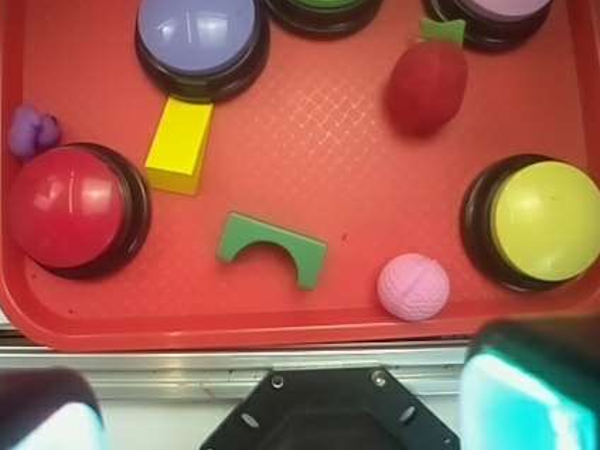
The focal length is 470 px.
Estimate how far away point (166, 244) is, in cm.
30.1
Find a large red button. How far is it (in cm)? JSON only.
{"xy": [71, 208], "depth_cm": 26.9}
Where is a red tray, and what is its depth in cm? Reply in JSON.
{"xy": [320, 153], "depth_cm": 30.6}
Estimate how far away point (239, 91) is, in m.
0.30
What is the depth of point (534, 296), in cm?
29.7
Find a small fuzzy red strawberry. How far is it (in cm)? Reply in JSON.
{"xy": [426, 88], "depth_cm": 26.8}
